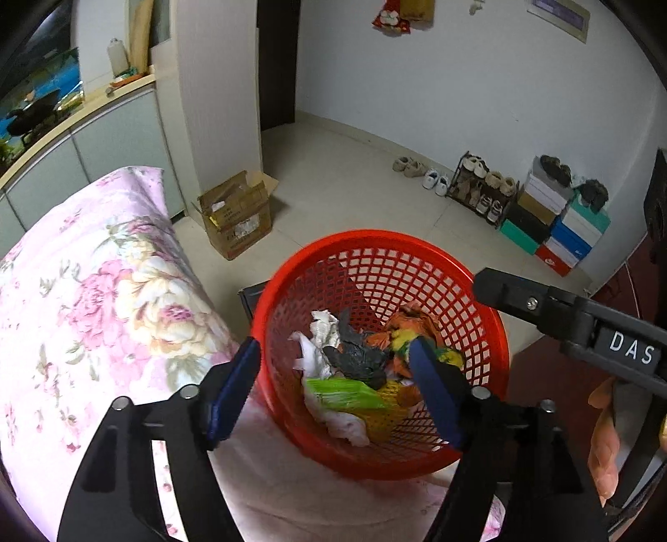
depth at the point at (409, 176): 155.6 centimeters
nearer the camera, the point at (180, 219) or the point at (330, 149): the point at (180, 219)
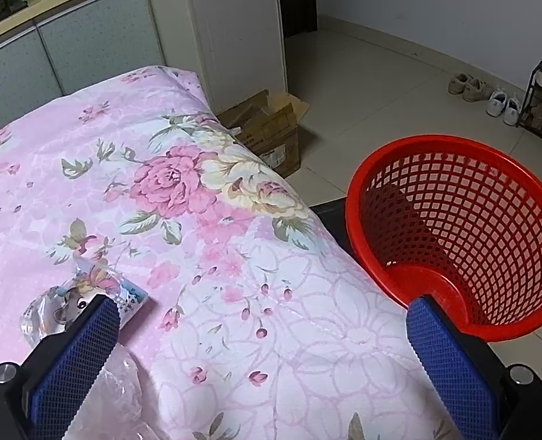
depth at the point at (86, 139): 32.9 centimeters
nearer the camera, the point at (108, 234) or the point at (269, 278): the point at (269, 278)
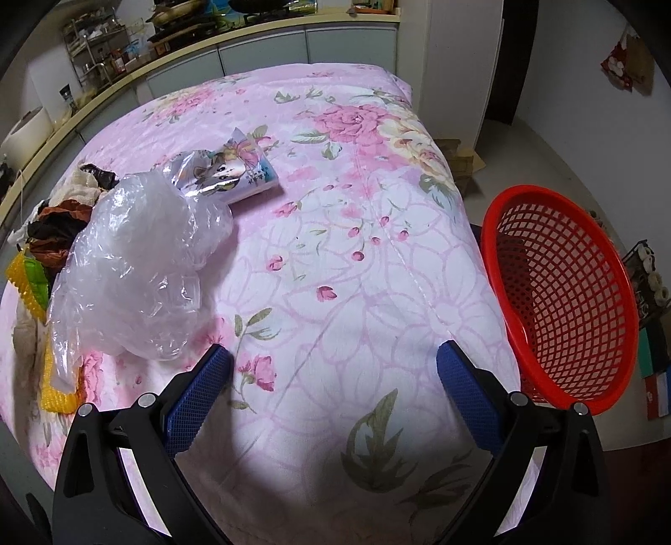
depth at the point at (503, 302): 12.5 centimeters
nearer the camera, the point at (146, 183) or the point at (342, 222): the point at (146, 183)
